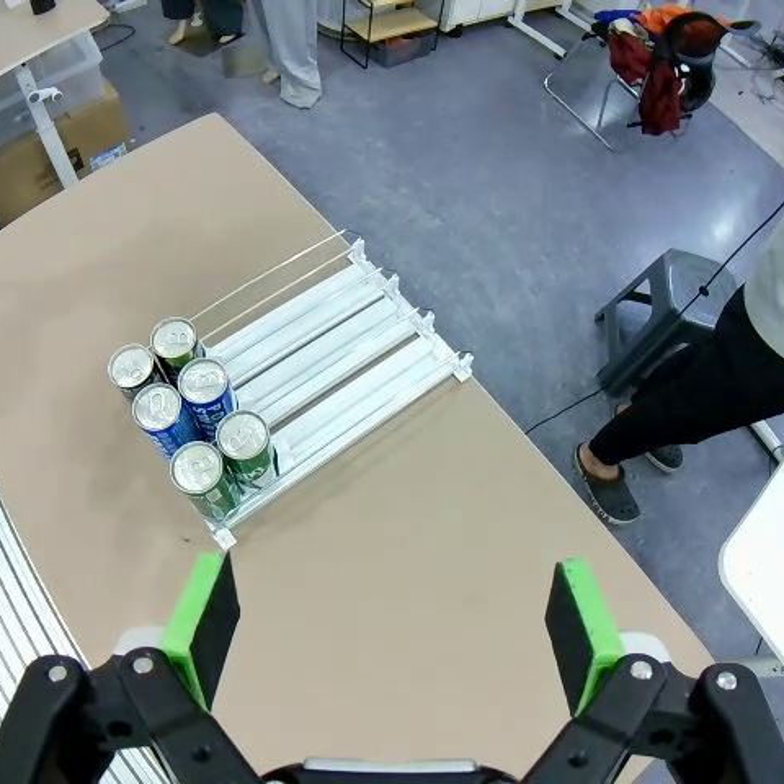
Turning the picture 90 degrees clockwise into portrait, which half would hold the green can at (244, 440), the bottom or top? Return JSON.
Answer:
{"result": "top"}
Dragging the blue can at (204, 383) to the right in the image: toward the centre or away from the centre? Return JSON.
Answer:
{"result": "toward the centre"}
To centre the blue can at (204, 383), which direction would be productive to pan, left or right? Return JSON.
Answer:
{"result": "left"}
Sharing only one half of the picture, right or left, which half would mostly leave out the green can at (244, 440)? Return JSON.
Answer:
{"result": "right"}
